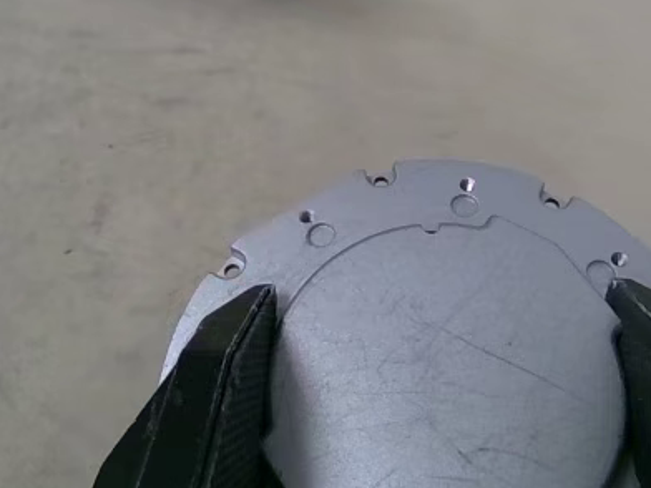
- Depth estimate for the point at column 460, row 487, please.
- 3.4 in
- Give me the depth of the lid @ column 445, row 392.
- 3.6 in
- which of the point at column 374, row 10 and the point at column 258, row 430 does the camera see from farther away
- the point at column 374, row 10
